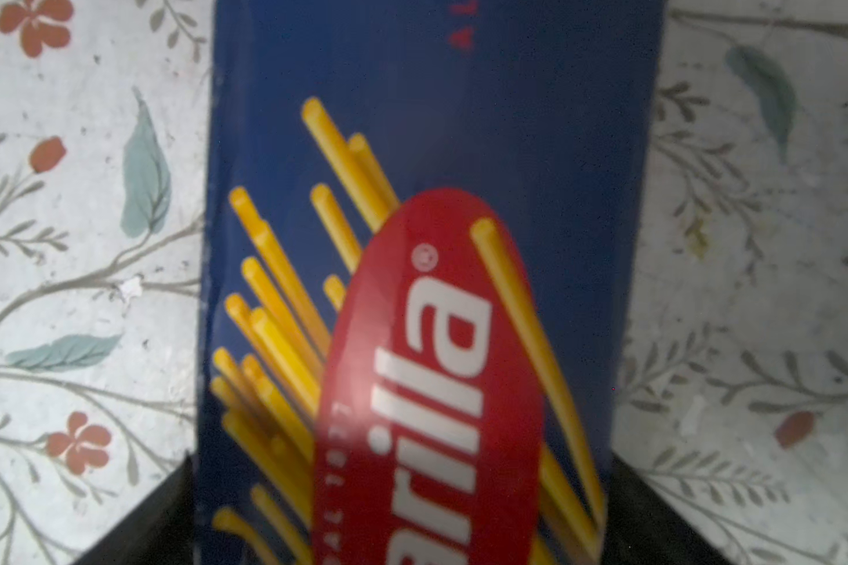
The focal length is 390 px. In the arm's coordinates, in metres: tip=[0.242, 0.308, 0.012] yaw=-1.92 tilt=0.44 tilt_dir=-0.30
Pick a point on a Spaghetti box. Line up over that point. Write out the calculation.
Spaghetti box: at (388, 433)
Where the gripper would land: (401, 448)
Offset right in the picture ≈ -0.001 m
Offset up in the picture ≈ 0.025 m
Picture right, in the arm's axes = (cos(yaw), sin(yaw)) = (cos(-1.92), sin(-1.92)) = (-0.342, -0.940)
Picture up, in the arm's axes = (-sin(yaw), cos(yaw)) = (0.940, -0.342)
Move = offset right × picture right + offset up × picture up = -0.001 × (-0.342, -0.940) + 0.025 × (0.940, -0.342) = (0.024, -0.008) m
Goal = tip + move = (0.242, 0.308) + (0.024, -0.008) = (0.266, 0.300) m
Distance to move = √(0.024² + (-0.008)²) = 0.025 m
Lined up before the move (within 0.02 m)? 0.025 ≥ 0.02, so no
